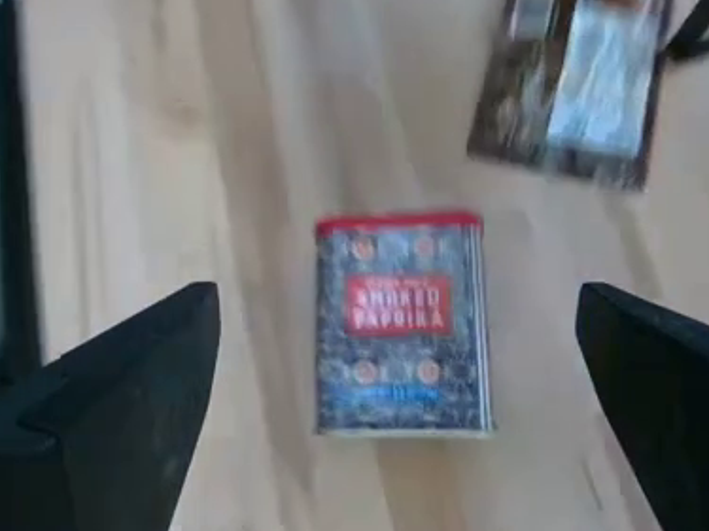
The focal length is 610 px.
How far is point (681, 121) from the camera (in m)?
0.28
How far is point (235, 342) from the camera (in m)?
0.27
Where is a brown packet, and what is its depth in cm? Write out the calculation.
Pixel: (566, 108)
Edge pixels: (501, 26), (663, 63)
Size in pixels = √((663 − 501)² + (63 − 26)²) = 166 px
Physical size ≈ 7.6 cm
Depth = focal length × physical size ÷ size in pixels = 610 × 7.6 ÷ 166 = 27.9 cm
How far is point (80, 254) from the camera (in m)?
0.29
